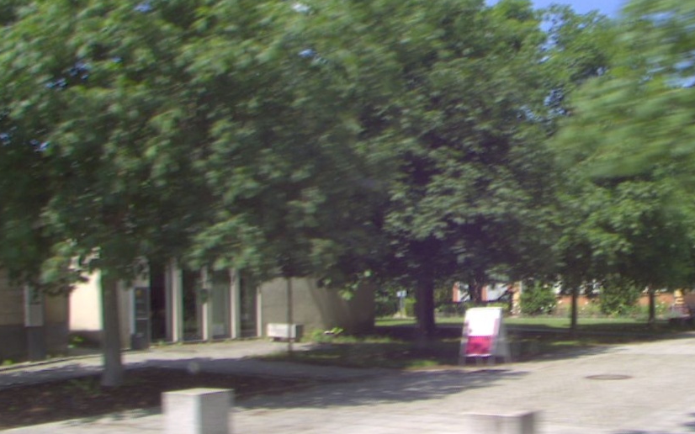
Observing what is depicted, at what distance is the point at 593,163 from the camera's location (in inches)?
238

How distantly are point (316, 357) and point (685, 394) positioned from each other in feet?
33.0

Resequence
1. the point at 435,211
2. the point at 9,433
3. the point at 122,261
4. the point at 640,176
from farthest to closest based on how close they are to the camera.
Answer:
the point at 435,211 → the point at 122,261 → the point at 9,433 → the point at 640,176

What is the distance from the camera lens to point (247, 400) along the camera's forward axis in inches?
463

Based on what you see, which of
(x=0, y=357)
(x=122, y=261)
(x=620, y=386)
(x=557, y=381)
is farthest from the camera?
(x=0, y=357)

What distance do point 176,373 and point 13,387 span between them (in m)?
2.79

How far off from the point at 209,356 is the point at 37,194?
7874 mm

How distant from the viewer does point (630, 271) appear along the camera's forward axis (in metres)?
25.3

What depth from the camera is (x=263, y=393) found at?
41.5ft

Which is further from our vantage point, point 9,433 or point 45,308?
point 45,308

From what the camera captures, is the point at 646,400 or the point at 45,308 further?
the point at 45,308

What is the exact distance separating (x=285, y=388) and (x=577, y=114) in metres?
8.39

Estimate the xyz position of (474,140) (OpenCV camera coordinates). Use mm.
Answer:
(2564, -1457, 16484)

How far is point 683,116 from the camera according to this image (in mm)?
5713

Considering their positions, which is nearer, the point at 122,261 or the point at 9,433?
the point at 9,433

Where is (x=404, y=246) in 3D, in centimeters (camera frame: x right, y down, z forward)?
(115, 57, 1655)

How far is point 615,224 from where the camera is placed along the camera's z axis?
74.3 ft

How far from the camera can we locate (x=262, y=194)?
1050 centimetres

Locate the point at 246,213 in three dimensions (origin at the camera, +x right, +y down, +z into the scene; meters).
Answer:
(-1.21, -0.02, 10.42)

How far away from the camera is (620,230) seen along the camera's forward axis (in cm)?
2295

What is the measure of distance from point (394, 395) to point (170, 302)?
38.8 feet

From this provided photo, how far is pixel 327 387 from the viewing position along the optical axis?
1325cm

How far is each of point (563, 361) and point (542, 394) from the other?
6494 millimetres
